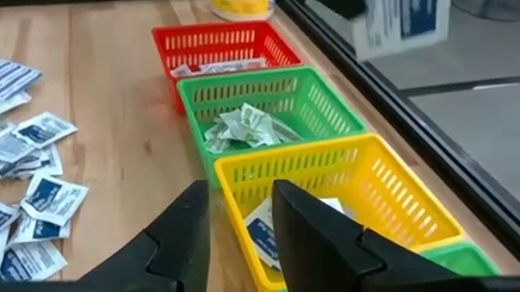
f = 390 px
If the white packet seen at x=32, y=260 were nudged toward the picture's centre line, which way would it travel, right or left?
right

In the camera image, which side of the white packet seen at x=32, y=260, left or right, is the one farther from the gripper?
left

